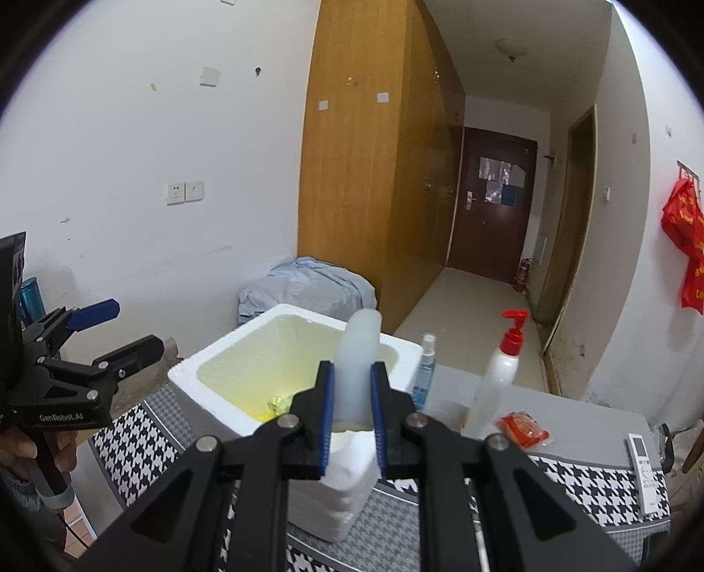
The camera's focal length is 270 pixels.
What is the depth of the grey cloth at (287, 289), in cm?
141.1
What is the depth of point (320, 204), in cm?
148.2
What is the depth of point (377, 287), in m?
1.497
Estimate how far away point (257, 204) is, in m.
1.267
